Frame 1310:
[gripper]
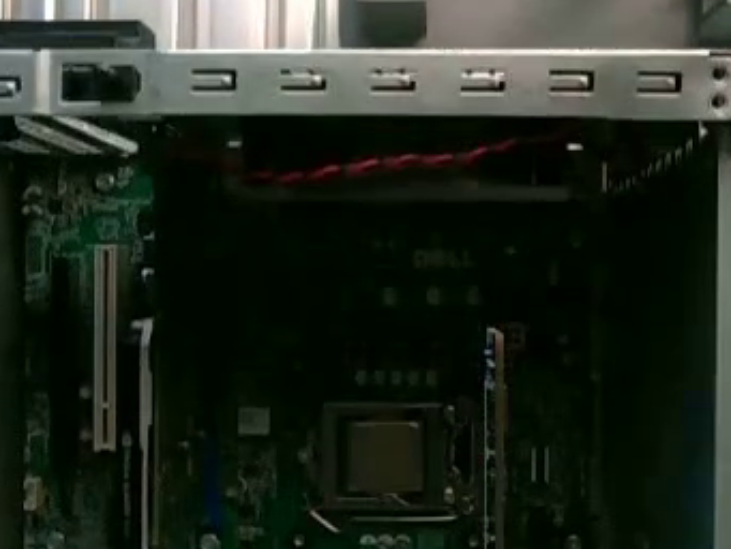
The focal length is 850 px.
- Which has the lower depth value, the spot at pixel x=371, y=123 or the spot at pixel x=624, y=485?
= spot at pixel x=371, y=123
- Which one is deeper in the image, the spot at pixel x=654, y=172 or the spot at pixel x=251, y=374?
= spot at pixel x=251, y=374
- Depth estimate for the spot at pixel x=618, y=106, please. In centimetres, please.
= 20.8
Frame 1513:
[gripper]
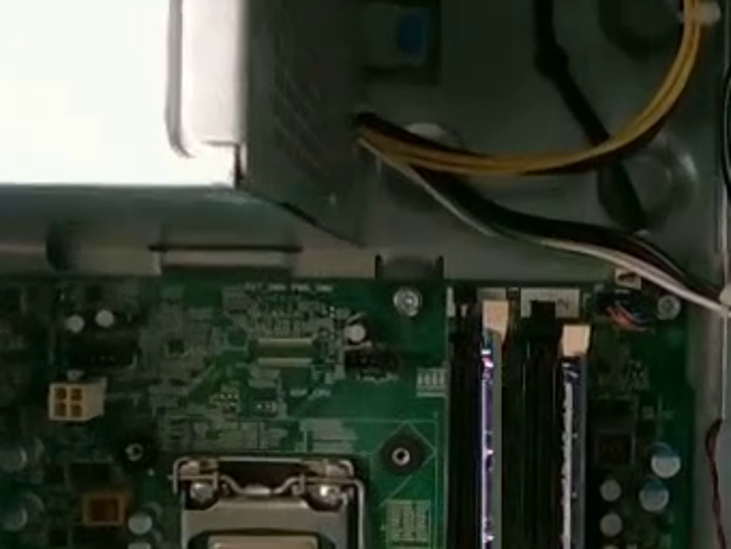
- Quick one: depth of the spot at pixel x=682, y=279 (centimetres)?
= 22.2
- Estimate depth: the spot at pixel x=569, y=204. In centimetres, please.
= 24.2
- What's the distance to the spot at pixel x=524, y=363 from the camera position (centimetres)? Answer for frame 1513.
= 22.3
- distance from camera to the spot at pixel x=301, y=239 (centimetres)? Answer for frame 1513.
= 21.7
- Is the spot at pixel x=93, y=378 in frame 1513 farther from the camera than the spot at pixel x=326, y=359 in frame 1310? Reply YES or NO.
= NO.
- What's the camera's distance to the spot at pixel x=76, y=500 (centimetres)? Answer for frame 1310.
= 37.2
